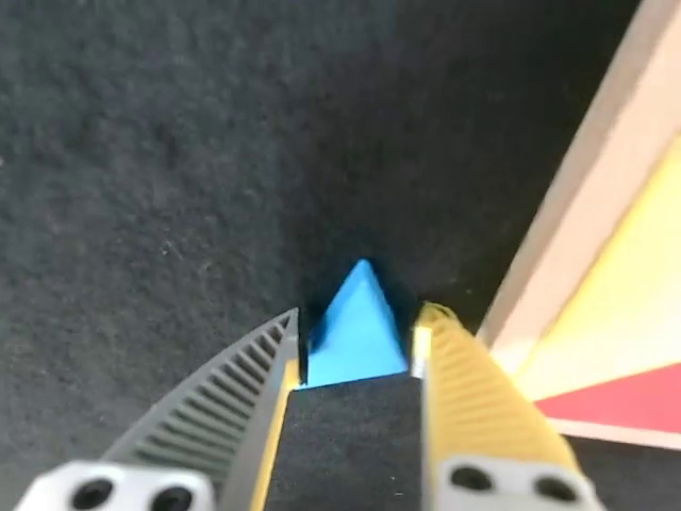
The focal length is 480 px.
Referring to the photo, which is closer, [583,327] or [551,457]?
[551,457]

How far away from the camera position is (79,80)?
0.268ft

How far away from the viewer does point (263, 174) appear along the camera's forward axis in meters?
0.091

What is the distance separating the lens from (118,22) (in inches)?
2.94

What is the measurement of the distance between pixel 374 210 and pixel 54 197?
2.58 inches

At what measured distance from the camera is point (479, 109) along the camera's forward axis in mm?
79

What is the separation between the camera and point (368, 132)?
0.274 ft

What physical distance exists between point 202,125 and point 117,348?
0.263 ft

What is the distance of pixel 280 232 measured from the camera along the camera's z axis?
101 millimetres

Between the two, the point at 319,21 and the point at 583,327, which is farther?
the point at 583,327

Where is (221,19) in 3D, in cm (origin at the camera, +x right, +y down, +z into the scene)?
(-1.6, -3.4, 7.3)

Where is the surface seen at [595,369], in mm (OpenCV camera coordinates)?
(61, 28, 112)

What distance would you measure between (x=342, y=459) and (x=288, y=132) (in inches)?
5.18

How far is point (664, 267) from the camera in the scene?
0.088m

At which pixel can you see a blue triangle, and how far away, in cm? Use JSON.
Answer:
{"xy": [356, 335], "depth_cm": 10.8}

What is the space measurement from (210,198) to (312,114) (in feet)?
0.093

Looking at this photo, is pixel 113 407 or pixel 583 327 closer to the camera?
pixel 583 327

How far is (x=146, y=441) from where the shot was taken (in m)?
0.082
